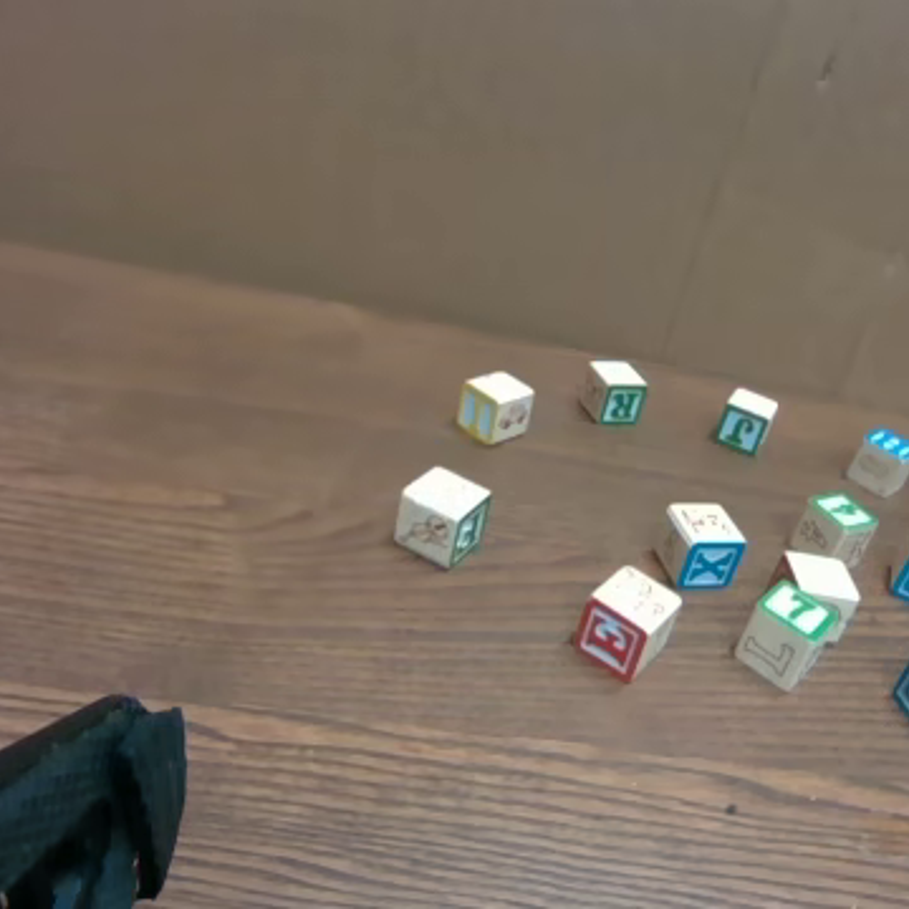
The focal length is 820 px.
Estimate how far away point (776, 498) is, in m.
0.497
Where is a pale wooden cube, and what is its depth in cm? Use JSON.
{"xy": [496, 395], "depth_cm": 46.0}
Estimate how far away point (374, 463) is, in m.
0.433
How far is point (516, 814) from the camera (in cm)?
27.4
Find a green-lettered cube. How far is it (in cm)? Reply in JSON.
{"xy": [614, 390], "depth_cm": 51.3}
